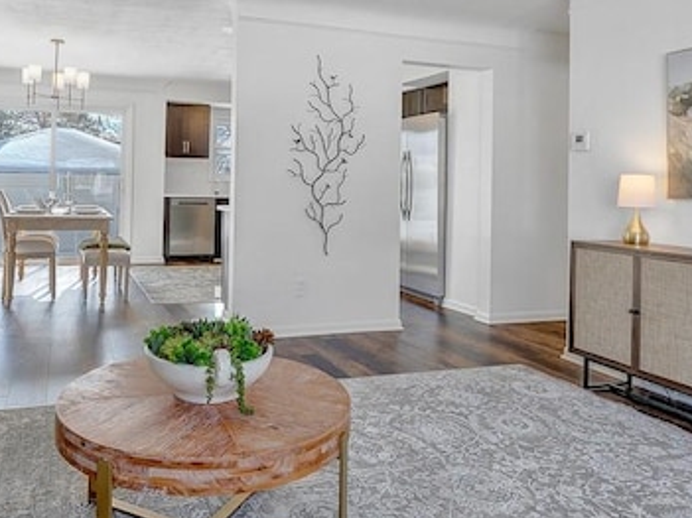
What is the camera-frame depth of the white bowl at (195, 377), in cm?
164.0
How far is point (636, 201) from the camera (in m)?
3.359
